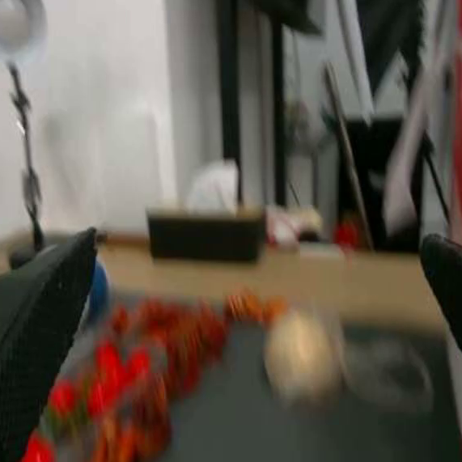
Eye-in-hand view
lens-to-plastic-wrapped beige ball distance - 42 centimeters
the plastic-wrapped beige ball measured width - 8 centimeters
